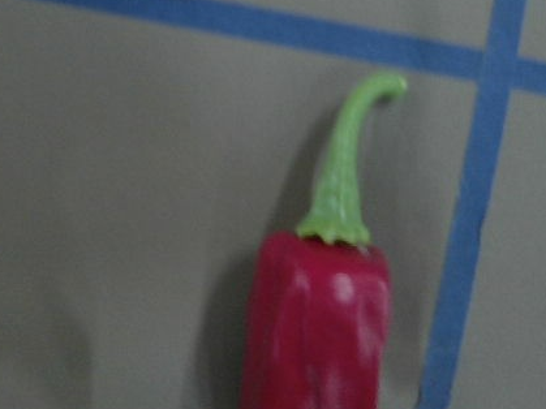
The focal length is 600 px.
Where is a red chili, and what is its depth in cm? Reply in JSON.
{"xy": [321, 298], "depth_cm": 13.0}
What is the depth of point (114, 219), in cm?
16.4
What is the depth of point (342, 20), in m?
0.17
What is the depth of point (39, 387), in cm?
16.3
